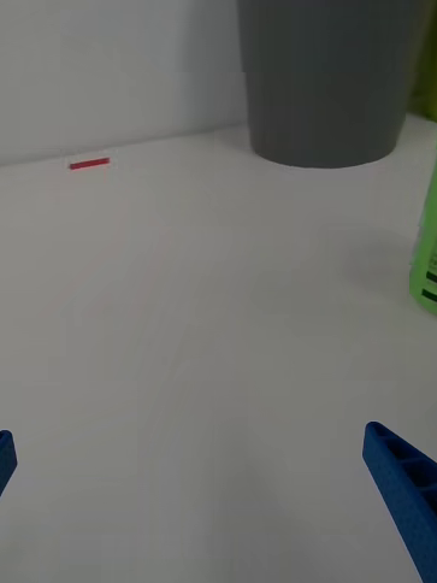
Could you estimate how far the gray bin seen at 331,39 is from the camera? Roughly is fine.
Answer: roughly 405 mm
